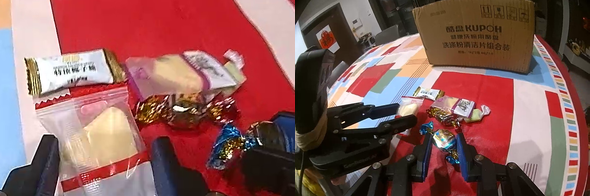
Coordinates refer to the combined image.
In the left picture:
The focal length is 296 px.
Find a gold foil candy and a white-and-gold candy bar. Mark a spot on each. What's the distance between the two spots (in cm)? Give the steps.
Gold foil candy: at (180, 110), depth ~ 14.8 cm
White-and-gold candy bar: at (72, 71), depth ~ 16.6 cm
Difference in the image plane ~ 6.0 cm
Depth difference = 16.6 - 14.8 = 1.8 cm
Distance = sqrt(difference in the image plane**2 + depth difference**2) = sqrt(6.0**2 + 1.8**2) = 6.3 cm
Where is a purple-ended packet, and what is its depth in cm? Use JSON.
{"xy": [185, 71], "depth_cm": 16.3}
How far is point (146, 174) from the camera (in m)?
0.12
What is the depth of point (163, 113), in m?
0.15
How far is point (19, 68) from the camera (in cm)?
17.6
